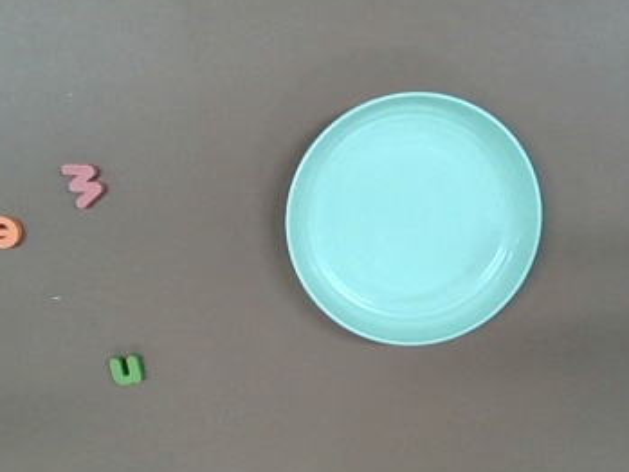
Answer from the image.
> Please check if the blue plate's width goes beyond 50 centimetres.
no
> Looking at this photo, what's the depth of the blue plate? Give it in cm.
The blue plate sits 55.6 centimetres from the camera.
